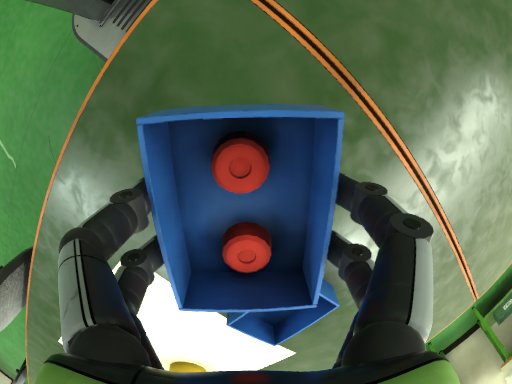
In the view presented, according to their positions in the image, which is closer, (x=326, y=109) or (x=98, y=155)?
(x=326, y=109)

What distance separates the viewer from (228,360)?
39.8 centimetres

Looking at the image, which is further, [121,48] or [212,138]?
[121,48]

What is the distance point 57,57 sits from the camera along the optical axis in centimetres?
75.5

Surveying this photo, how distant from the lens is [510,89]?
20.3 centimetres

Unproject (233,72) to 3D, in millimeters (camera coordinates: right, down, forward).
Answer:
(-21, -109, 207)

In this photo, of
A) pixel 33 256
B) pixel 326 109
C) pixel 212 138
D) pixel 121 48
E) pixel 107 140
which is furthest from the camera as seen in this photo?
pixel 33 256

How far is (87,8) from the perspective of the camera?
0.428m

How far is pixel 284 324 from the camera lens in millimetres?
330

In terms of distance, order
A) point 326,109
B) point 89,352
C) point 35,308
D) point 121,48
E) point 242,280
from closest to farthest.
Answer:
point 89,352, point 326,109, point 242,280, point 121,48, point 35,308

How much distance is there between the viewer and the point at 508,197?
278 mm

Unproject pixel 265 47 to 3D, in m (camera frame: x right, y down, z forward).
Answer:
(0.009, -0.132, 0.198)

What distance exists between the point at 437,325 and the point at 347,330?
11.07 inches

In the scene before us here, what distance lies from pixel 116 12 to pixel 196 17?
643mm

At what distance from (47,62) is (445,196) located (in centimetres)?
147.7

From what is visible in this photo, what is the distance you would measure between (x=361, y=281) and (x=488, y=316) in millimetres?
3057

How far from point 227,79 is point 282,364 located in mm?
503

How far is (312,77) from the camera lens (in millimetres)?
210

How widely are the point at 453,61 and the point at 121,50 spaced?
36.7cm

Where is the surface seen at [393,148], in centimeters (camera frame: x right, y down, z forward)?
(15.2, -4.8, 24.1)

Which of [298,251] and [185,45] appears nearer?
[298,251]

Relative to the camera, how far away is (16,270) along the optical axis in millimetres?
315

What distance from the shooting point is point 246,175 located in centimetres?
13.1
